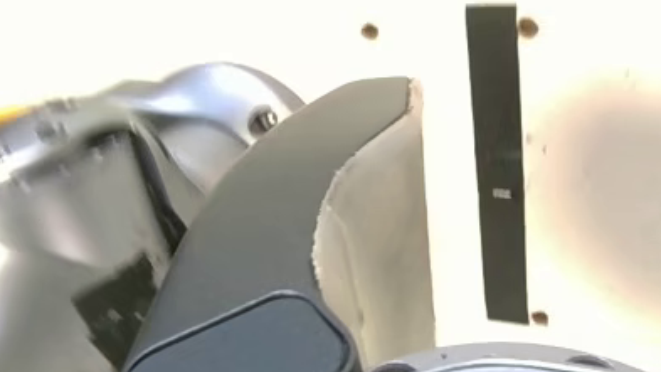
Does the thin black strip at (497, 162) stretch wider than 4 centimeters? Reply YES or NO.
NO
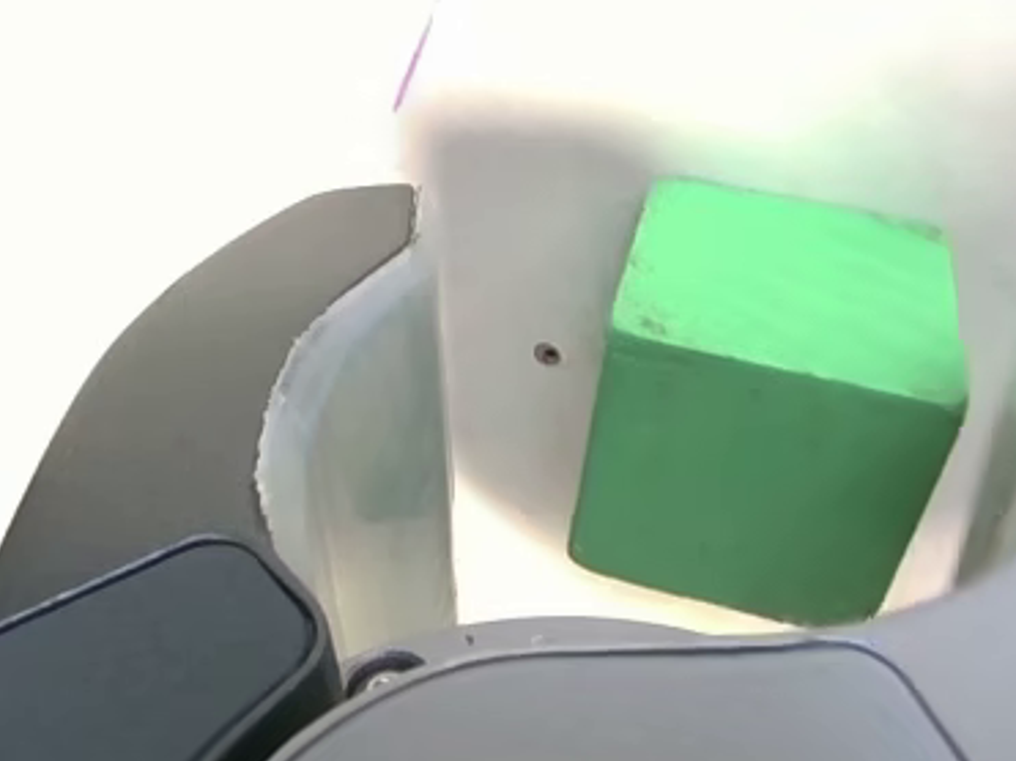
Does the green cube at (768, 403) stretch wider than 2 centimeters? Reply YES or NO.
YES
